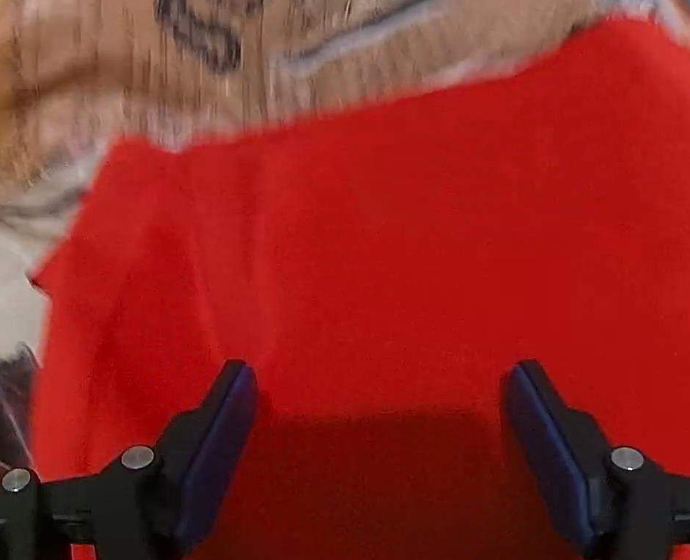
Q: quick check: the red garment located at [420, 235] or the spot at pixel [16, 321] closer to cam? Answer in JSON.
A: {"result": "red garment located at [420, 235]"}
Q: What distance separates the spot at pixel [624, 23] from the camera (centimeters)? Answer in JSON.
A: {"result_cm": 16.8}
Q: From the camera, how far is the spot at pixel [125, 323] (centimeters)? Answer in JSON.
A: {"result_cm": 14.9}
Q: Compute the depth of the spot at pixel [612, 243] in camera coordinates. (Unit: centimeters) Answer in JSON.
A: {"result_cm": 13.7}
